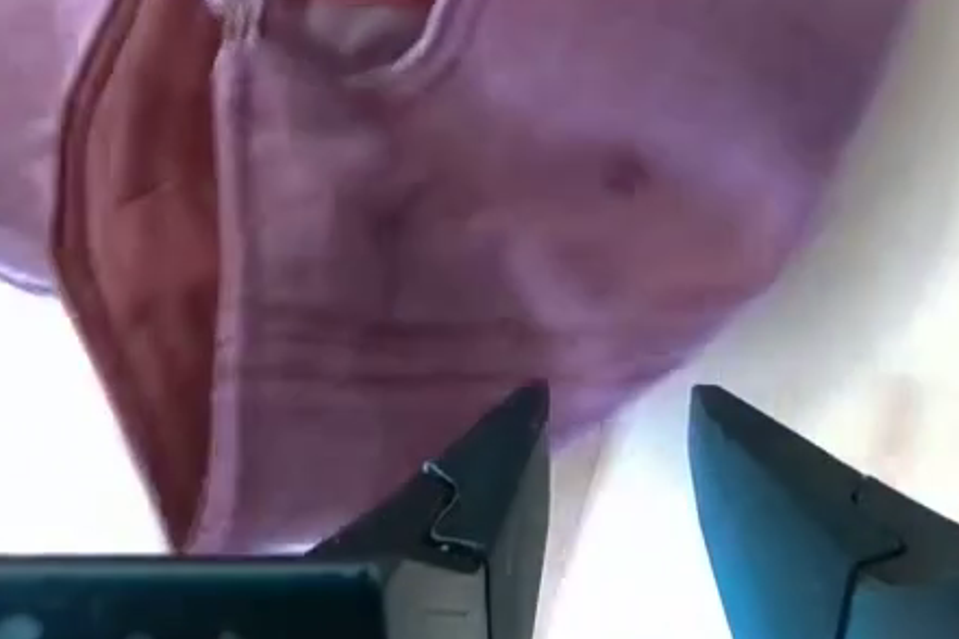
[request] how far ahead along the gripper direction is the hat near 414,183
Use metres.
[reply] 0.062
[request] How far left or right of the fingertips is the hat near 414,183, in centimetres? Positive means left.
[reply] 4.6
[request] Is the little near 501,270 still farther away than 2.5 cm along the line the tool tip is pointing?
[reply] yes
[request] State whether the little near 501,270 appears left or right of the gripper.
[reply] left
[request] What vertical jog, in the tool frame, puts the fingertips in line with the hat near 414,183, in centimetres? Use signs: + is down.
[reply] -2.5
